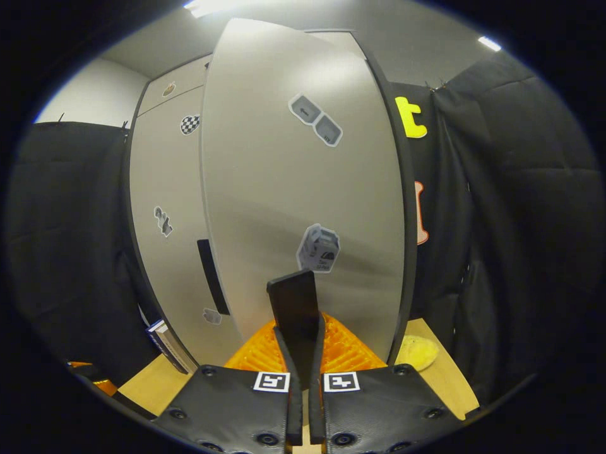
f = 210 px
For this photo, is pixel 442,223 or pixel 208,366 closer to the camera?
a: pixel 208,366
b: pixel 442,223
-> a
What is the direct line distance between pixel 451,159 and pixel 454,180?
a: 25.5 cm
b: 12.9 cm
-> b
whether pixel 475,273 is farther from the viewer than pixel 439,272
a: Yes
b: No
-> b
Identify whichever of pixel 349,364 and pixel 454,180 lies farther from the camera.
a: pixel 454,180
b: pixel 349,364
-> a
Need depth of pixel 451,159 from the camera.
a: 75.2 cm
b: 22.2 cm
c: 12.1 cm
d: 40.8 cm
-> a
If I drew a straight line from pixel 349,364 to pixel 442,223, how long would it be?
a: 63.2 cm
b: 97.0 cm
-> b
